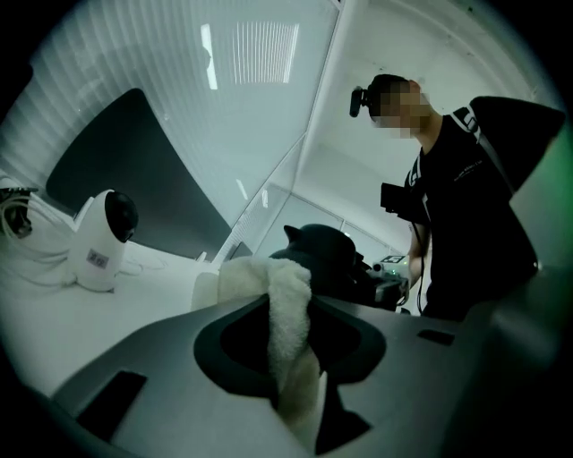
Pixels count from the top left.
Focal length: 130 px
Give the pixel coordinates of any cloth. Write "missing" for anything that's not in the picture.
<288, 309>
